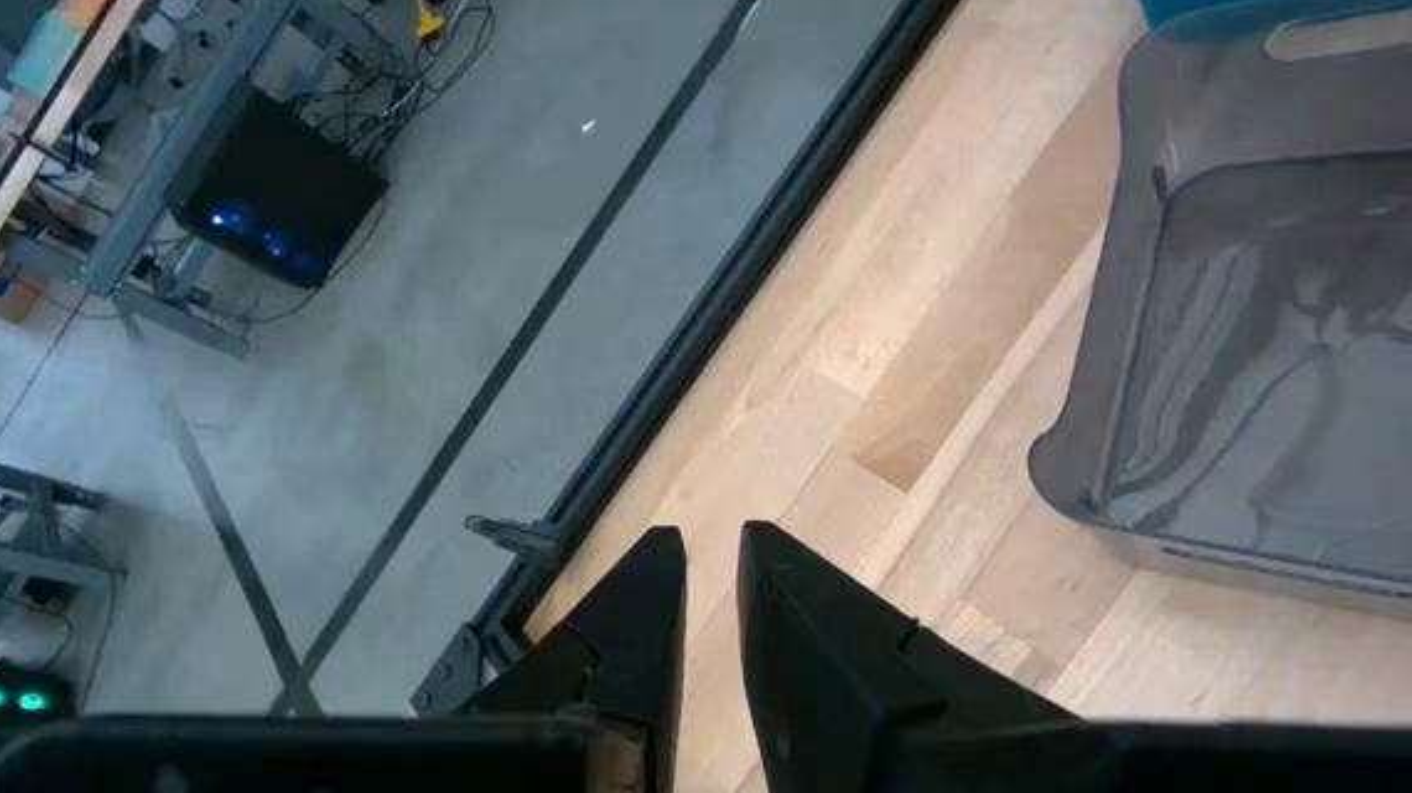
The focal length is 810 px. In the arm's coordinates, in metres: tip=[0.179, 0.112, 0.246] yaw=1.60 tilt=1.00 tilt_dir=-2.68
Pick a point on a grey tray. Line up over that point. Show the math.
Grey tray: pixel (1289, 353)
Spot straight below the gripper: (1040, 773)
Offset right in the image ≈ 0.124 m
Offset up in the image ≈ 0.138 m
Image right, in the arm's axes = (cos(yaw), sin(yaw)) = (cos(1.60), sin(1.60)) = (-0.029, 1.000)
Image up, in the arm's axes = (-sin(yaw), cos(yaw)) = (-1.000, -0.029)
Move = offset right × image right + offset up × image up = 0.124 × (-0.029, 1.000) + 0.138 × (-1.000, -0.029) = (-0.142, 0.120) m
Target = tip + move = (0.179, 0.112) + (-0.142, 0.120) = (0.037, 0.232) m
Distance to move = √((-0.142)² + 0.120²) = 0.186 m
Lined up before moving (within 0.02 m)? 0.186 ≥ 0.02, so no
